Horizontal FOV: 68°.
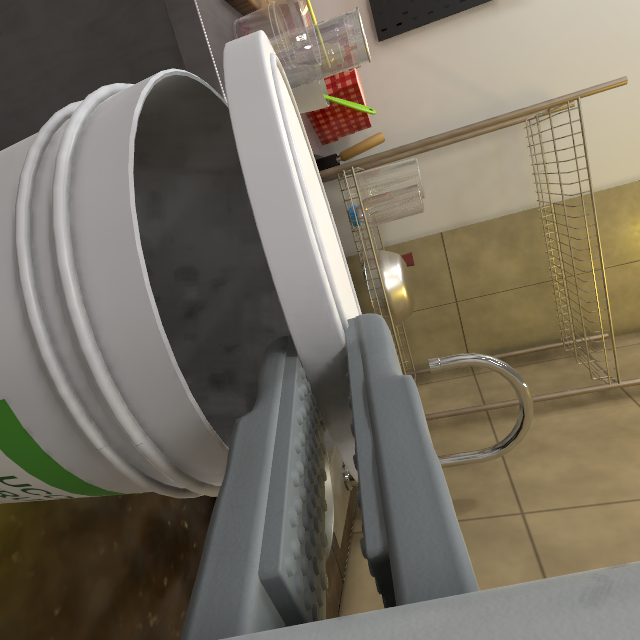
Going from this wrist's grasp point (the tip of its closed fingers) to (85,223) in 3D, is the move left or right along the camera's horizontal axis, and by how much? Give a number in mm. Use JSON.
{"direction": "left", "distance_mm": 67}

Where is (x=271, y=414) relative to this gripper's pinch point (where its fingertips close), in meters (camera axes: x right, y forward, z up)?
(-0.014, -0.050, -0.016)

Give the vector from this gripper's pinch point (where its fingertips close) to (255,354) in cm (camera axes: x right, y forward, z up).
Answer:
(-4.2, 13.3, -1.7)

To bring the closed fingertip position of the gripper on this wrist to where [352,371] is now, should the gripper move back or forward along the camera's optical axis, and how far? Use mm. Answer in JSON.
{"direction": "back", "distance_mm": 43}

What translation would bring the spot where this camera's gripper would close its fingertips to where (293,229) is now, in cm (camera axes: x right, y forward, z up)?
(-1.0, -3.6, 2.4)

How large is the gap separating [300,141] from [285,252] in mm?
89

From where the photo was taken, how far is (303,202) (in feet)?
0.37

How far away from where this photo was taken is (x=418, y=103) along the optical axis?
1.27 meters

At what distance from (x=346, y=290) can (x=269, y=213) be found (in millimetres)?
93

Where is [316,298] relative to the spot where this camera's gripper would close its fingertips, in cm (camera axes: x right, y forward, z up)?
(-0.5, -3.5, 0.8)

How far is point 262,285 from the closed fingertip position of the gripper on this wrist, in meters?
0.15

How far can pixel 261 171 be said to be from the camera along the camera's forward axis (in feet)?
0.37

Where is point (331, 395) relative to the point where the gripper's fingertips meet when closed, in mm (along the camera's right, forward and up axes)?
(-1, -26, -16)

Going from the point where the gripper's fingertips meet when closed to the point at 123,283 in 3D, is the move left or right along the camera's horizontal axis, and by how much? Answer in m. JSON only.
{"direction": "left", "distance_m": 0.055}

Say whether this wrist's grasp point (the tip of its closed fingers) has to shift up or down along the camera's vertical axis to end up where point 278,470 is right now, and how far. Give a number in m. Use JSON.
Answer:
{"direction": "down", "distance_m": 0.023}

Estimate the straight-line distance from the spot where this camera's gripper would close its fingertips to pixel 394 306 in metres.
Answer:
0.97

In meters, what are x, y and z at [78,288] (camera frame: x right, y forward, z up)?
(-0.064, 0.126, 0.008)

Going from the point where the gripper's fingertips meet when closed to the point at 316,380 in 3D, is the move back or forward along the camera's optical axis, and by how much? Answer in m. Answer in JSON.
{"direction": "back", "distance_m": 0.028}

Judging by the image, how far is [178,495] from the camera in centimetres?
17.2

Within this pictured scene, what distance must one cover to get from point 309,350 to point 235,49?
9.0 centimetres
